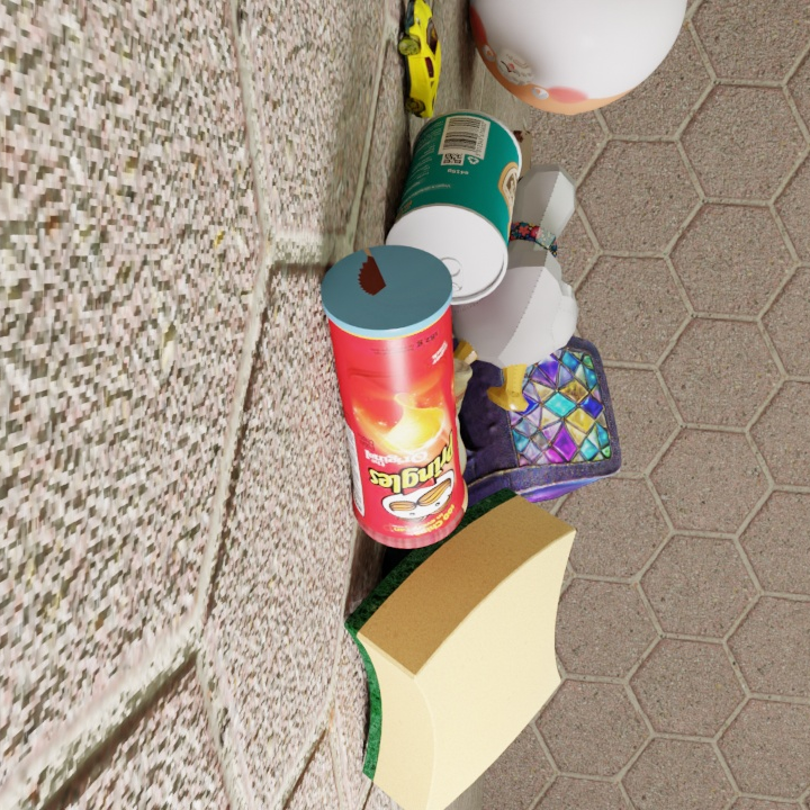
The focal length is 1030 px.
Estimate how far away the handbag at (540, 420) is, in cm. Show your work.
Opposite edges: (571, 337), (571, 492)
Real size across the view ≈ 18.6 cm
Apparent size = 492 - 337 = 155 px
Distance from the camera = focal length × real size / apparent size = 1030 × 18.6 / 155 = 123.6 cm
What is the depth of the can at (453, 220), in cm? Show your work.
Opposite edges: (504, 125), (451, 299)
Real size across the view ≈ 15.5 cm
Apparent size = √((504 - 451)² + (299 - 125)²) = 182 px
Distance from the camera = focal length × real size / apparent size = 1030 × 15.5 / 182 = 87.7 cm
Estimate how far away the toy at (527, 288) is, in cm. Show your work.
Opposite edges: (555, 166), (507, 409)
Real size across the view ≈ 26.0 cm
Apparent size = √((555 - 507)² + (409 - 166)²) = 248 px
Distance from the camera = focal length × real size / apparent size = 1030 × 26.0 / 248 = 108.0 cm
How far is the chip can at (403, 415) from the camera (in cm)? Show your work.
Opposite edges: (382, 245), (405, 549)
Real size across the view ≈ 20.7 cm
Apparent size = √((405 - 382)² + (549 - 245)²) = 305 px
Distance from the camera = focal length × real size / apparent size = 1030 × 20.7 / 305 = 69.9 cm
